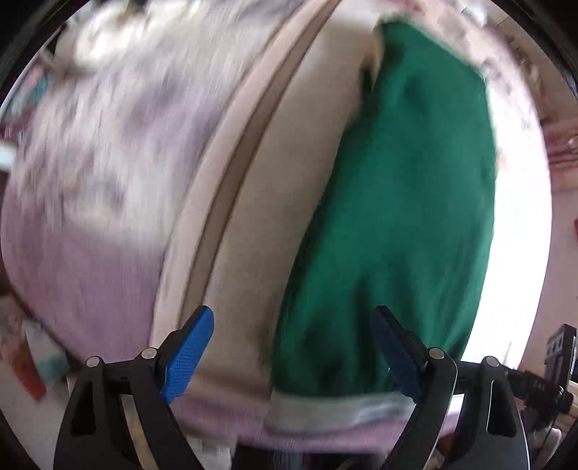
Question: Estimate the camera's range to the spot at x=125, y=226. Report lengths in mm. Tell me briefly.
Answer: Along the camera's viewing axis, the spot at x=125, y=226 is 233 mm out.

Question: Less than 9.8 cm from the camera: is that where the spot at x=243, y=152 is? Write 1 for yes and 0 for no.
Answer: 0

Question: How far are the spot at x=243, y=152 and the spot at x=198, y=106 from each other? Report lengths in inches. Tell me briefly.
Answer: Straight-line distance, the spot at x=243, y=152 to the spot at x=198, y=106: 3.8 in.

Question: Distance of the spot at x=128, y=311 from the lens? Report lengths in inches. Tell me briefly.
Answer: The spot at x=128, y=311 lies at roughly 9.3 in from the camera.

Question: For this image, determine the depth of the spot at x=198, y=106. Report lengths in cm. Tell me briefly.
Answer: The distance from the camera to the spot at x=198, y=106 is 23.2 cm.

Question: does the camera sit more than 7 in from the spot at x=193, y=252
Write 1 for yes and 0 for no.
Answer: 1

